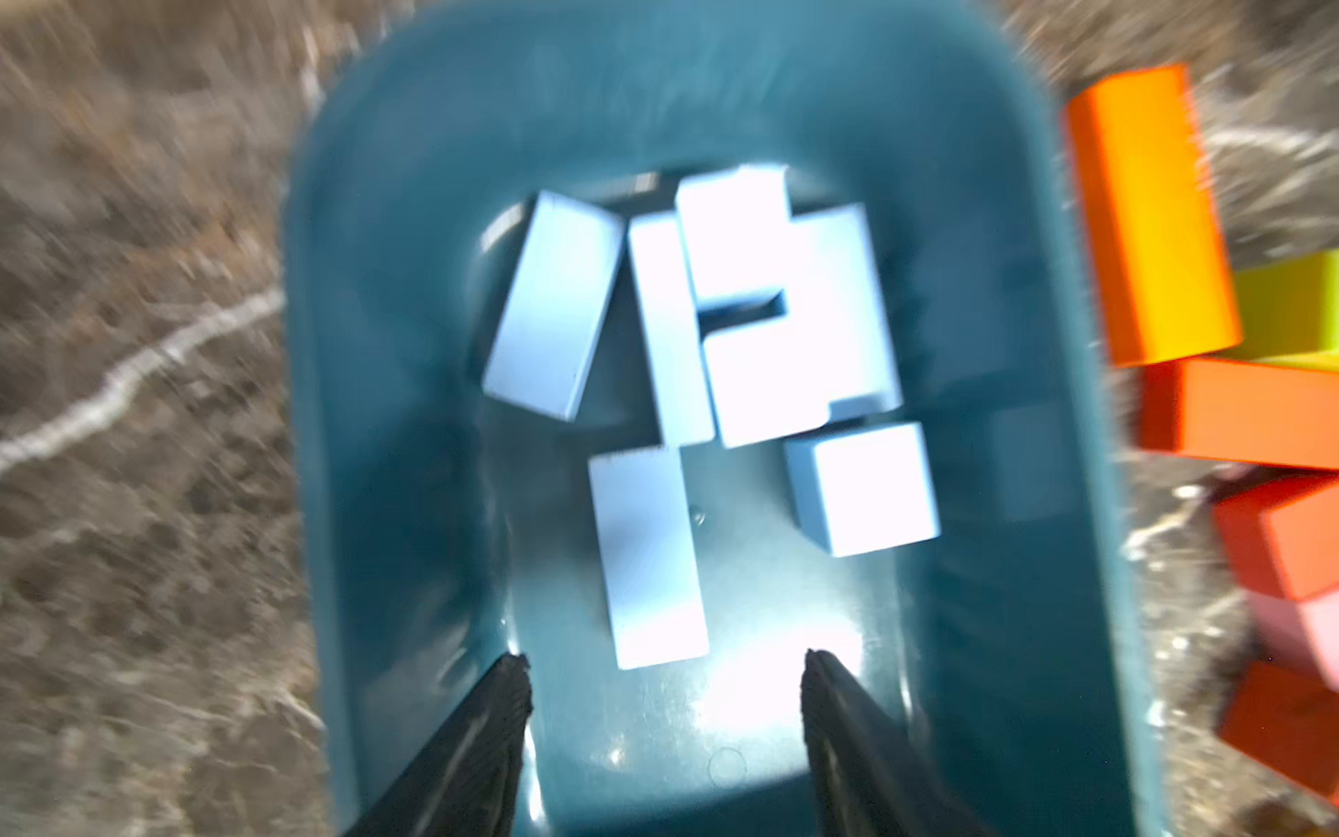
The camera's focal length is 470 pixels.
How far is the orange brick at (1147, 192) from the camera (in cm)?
14.7
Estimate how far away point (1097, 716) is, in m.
0.101
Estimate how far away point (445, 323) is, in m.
0.148
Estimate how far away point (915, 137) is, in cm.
12.5
